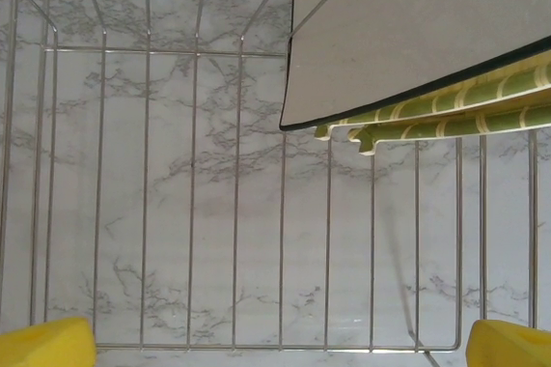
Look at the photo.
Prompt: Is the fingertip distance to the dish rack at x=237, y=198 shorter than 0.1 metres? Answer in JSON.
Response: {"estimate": false}

